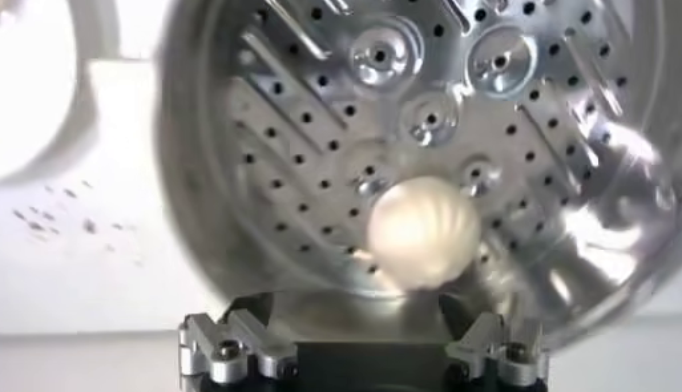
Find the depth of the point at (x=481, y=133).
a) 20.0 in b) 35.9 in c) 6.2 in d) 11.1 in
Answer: d) 11.1 in
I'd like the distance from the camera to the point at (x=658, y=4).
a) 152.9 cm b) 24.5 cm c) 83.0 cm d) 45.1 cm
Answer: b) 24.5 cm
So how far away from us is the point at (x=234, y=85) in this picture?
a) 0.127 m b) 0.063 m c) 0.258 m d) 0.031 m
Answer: c) 0.258 m
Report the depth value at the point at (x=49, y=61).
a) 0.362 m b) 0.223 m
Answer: a) 0.362 m
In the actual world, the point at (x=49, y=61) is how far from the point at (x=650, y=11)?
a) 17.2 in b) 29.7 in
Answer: a) 17.2 in
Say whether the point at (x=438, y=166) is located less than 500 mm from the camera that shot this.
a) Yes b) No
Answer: a) Yes
